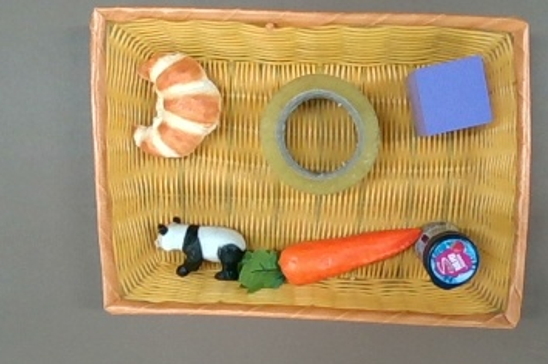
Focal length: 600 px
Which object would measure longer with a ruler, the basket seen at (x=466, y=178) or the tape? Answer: The basket.
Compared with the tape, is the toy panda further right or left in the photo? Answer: Left.
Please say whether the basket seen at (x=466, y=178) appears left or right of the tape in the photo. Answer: Right.
